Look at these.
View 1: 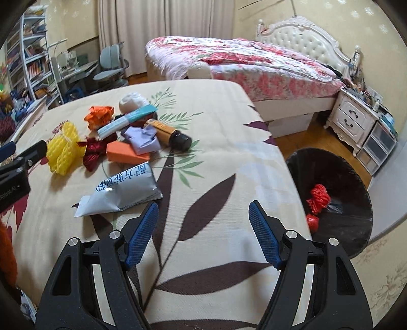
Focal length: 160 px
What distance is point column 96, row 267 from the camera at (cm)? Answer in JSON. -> {"answer_cm": 9.4}
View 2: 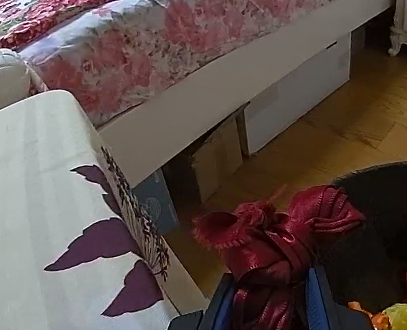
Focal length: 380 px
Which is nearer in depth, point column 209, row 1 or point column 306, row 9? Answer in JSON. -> {"answer": "point column 209, row 1"}
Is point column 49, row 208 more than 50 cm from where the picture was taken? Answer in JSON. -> {"answer": false}
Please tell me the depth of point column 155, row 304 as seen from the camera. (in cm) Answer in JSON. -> {"answer_cm": 16.4}
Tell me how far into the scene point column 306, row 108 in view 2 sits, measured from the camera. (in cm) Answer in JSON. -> {"answer_cm": 132.0}
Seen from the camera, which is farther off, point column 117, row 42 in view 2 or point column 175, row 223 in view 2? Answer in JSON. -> {"answer": "point column 175, row 223 in view 2"}
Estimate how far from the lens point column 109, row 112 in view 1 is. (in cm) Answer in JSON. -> {"answer_cm": 22.7}
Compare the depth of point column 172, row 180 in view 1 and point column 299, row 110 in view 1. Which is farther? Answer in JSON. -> {"answer": "point column 299, row 110 in view 1"}
